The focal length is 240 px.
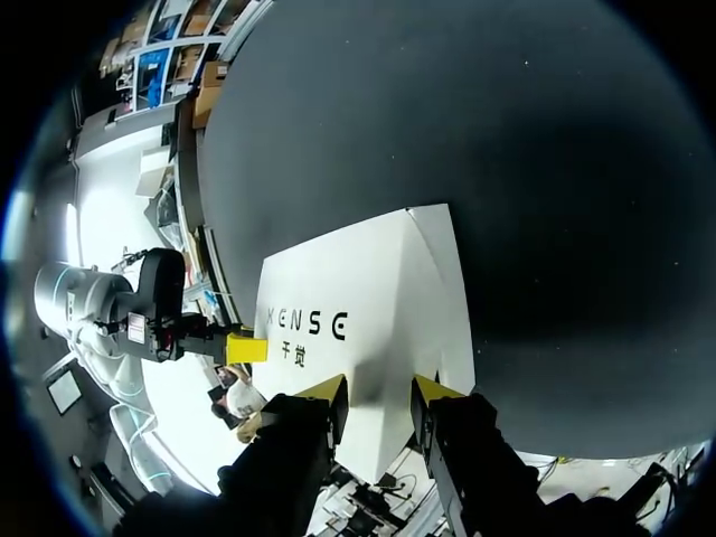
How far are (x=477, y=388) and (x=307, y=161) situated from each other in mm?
267

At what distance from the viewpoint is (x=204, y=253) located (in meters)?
1.080

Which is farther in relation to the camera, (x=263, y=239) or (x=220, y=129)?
(x=220, y=129)

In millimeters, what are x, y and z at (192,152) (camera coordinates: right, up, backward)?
(-1549, 1137, -1307)

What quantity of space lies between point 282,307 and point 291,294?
0.70 inches

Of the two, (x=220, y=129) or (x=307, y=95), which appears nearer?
(x=307, y=95)

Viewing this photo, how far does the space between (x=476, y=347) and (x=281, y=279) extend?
173 millimetres

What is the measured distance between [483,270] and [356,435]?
128 mm

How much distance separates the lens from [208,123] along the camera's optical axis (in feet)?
1.488

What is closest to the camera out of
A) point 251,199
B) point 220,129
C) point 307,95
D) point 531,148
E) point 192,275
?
point 531,148

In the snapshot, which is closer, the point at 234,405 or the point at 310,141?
the point at 310,141

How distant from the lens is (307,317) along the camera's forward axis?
162 mm

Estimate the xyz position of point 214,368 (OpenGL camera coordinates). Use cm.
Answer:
(-207.7, -106.7, -239.3)

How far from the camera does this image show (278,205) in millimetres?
276

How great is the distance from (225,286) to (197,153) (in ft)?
4.431

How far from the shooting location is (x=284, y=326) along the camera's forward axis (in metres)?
0.183

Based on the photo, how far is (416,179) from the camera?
0.478 ft

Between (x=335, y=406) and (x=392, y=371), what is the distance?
0.038m

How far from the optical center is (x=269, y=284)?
8.65 inches

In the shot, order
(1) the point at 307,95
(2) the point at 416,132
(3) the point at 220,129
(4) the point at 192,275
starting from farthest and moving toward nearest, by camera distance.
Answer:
1. (4) the point at 192,275
2. (3) the point at 220,129
3. (1) the point at 307,95
4. (2) the point at 416,132

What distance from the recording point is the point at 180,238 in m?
2.017

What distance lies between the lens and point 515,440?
0.154m

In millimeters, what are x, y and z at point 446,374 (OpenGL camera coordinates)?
(46, -56, -138)
